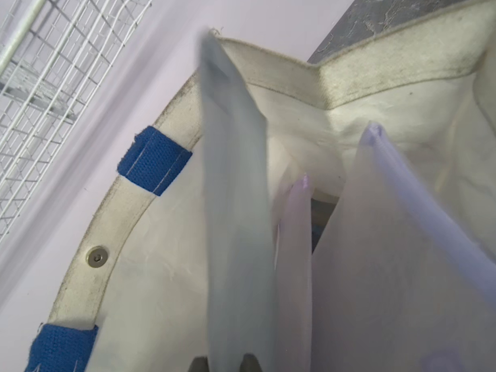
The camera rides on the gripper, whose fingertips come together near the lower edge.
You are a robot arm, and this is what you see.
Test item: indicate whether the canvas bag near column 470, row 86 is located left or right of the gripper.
right
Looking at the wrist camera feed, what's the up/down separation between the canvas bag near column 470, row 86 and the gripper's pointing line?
8.3 cm up
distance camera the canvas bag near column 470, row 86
about 11.0 cm
